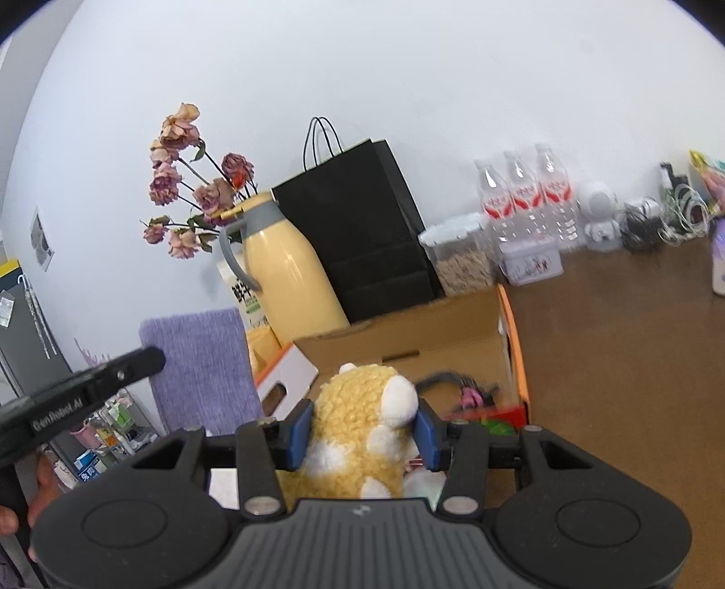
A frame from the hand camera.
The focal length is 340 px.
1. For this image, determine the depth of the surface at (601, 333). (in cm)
33.9
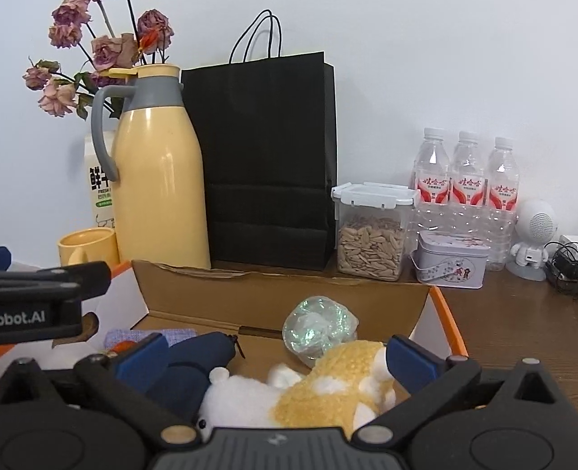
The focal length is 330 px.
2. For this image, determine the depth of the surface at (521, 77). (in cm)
44.2
